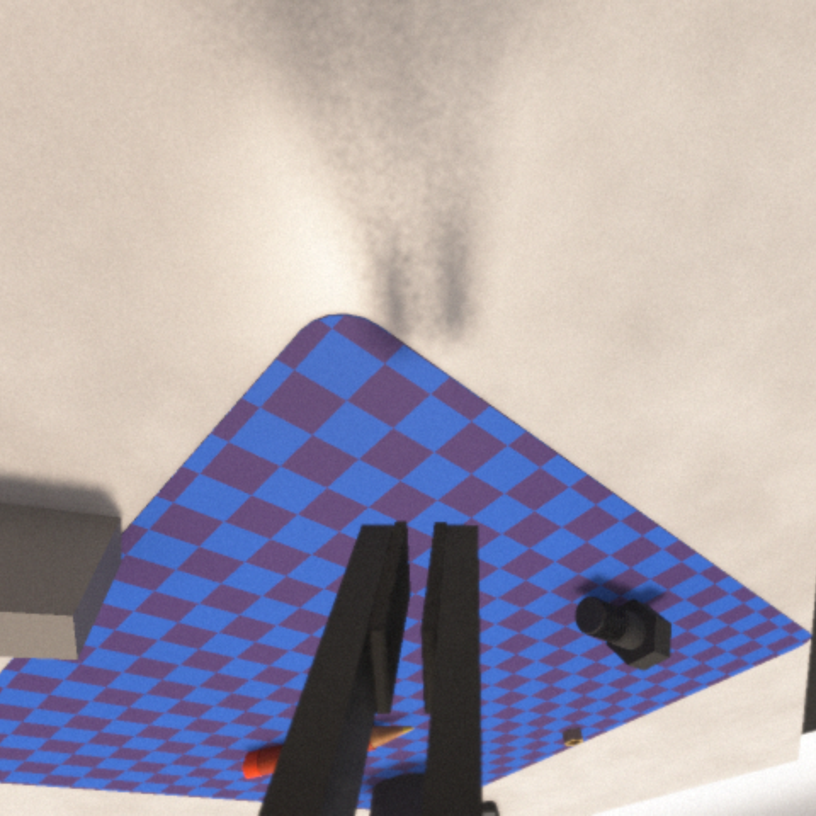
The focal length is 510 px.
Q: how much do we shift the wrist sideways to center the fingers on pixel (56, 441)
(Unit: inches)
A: Around 4 inches left.
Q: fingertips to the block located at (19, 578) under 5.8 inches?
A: yes
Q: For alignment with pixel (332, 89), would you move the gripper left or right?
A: Left!
